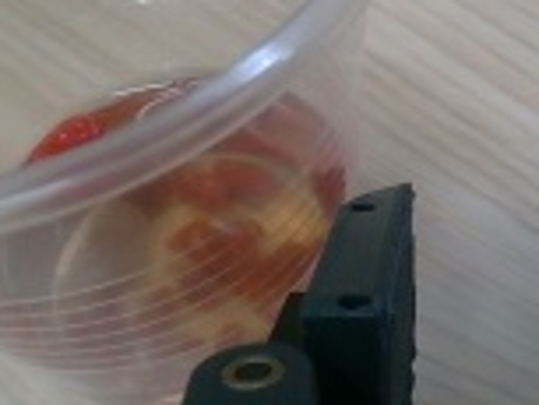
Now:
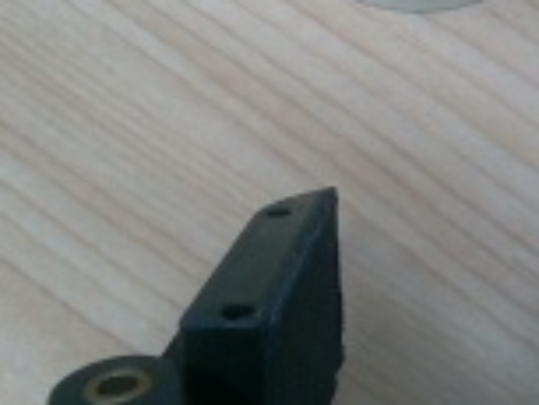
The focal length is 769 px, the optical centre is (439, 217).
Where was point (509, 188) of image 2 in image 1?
[458, 84]
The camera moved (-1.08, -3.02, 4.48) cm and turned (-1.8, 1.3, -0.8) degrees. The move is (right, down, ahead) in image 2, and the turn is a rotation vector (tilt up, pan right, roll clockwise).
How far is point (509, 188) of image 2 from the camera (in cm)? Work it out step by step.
Same point in image 1: (458, 84)
Lens distortion: small
Corrected for the turn = (458, 84) rotated by (1.8, -1.3, 0.8) degrees = (443, 59)
Shift in y = 59 − 188 = -129 px
Pixels from centre = 59 − 217 = -158 px
Depth = (focal length × move down − pixels from centre × move ahead) ÷ shift = (769 × (-3.02) − (-158) × 4.48) ÷ (-129) = (-2322.38 − (-707.84)) ÷ (-129) = -1614.54 ÷ (-129) = 12.5 cm
